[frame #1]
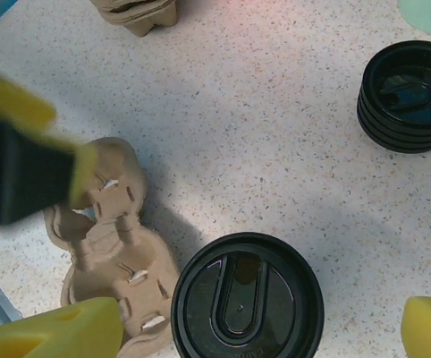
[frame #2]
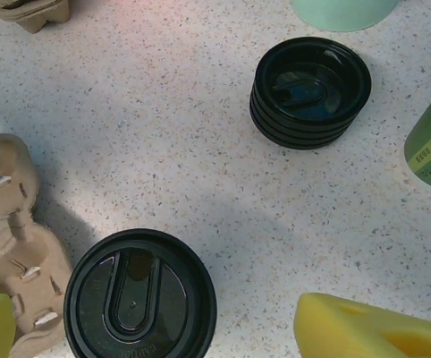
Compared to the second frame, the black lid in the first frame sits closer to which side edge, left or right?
right

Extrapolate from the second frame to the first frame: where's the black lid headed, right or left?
right

